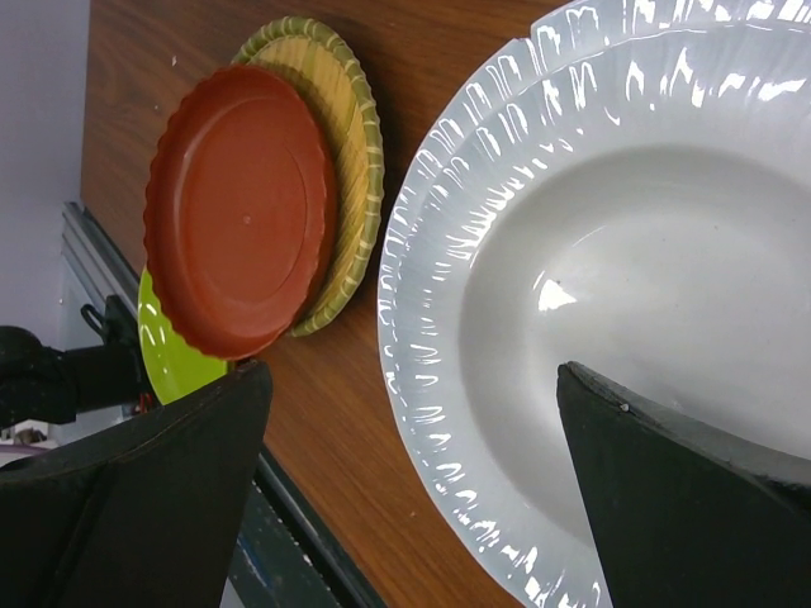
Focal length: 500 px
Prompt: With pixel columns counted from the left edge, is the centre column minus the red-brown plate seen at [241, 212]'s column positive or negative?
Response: positive

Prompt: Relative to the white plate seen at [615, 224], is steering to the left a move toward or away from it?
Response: away from

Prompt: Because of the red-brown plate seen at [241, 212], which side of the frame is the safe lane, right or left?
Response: right

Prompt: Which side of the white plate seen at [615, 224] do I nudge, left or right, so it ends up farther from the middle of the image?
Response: left

